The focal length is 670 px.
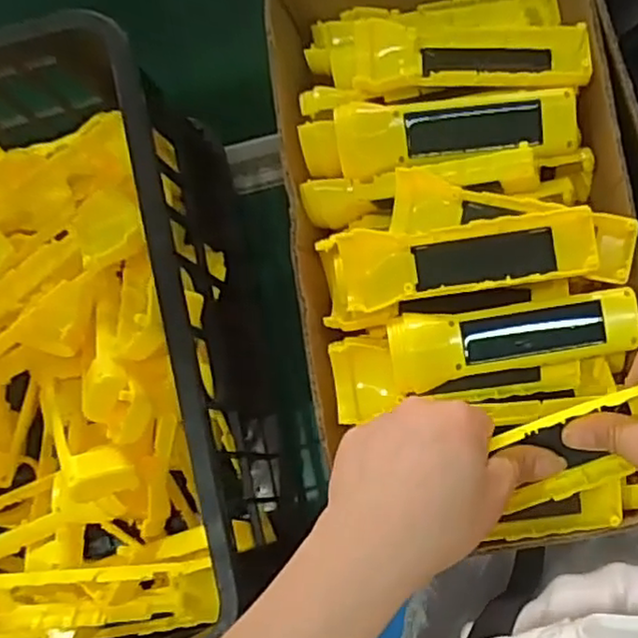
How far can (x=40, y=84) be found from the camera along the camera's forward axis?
1.831 feet

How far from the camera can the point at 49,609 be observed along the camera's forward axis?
0.460 meters

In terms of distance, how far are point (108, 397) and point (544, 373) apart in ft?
0.933

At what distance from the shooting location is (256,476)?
0.523 m

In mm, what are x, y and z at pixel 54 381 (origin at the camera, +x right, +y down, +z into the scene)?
(-178, 53, 542)

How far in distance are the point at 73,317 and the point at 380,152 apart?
23.4 centimetres

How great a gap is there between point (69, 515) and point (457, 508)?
291 mm

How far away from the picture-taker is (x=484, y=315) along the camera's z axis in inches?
16.96

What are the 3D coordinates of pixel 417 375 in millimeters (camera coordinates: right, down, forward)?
(66, 38, 420)

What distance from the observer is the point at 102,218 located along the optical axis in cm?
53.1

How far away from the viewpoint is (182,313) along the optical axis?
44.9 centimetres

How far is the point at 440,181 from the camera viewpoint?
0.469 m

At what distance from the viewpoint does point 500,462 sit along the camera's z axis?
1.022ft

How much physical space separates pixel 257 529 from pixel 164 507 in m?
0.064

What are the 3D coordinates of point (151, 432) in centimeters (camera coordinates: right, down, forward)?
(-10.0, 7.9, 46.5)

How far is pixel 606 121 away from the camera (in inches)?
17.99
